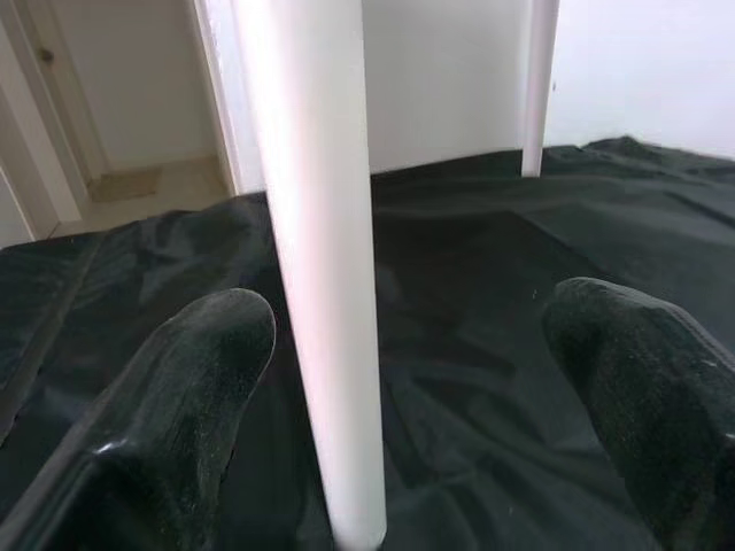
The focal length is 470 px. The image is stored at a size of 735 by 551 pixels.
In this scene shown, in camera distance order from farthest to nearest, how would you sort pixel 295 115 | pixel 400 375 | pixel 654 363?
pixel 400 375
pixel 295 115
pixel 654 363

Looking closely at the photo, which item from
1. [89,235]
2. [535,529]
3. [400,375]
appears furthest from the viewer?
[89,235]

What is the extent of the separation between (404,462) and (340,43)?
191 mm

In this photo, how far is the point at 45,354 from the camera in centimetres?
34.3

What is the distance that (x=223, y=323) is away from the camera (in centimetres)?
7.9

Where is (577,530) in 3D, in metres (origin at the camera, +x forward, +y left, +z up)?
(0.201, -0.087, -0.110)

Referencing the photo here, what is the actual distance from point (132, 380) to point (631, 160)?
0.899 m

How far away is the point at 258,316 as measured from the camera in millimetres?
91

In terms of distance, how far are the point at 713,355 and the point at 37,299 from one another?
510 mm

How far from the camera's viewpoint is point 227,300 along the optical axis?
0.289ft

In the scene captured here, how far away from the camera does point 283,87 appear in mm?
137

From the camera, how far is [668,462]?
0.211 feet

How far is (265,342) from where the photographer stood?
0.095 m

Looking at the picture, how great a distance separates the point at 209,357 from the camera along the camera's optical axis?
2.81 inches

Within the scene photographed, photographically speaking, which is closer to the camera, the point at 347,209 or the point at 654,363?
the point at 654,363

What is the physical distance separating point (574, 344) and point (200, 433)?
0.067m

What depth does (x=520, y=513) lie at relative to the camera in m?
0.208

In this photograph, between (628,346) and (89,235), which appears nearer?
(628,346)

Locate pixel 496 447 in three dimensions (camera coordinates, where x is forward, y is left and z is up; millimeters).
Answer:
(240, -63, -88)

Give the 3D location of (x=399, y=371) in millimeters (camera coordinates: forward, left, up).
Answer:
(296, -16, -61)

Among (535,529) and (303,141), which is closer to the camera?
(303,141)

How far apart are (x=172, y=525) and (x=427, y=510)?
0.172m
